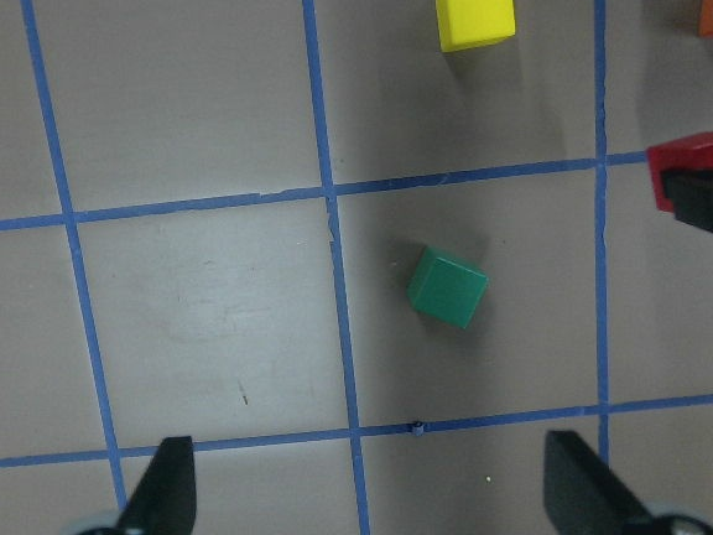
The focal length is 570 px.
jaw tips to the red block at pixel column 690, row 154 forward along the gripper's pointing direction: 0.21 m
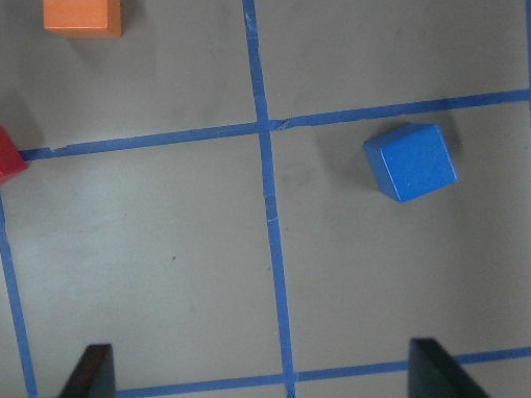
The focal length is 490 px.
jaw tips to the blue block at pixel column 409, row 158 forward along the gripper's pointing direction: 0.23 m
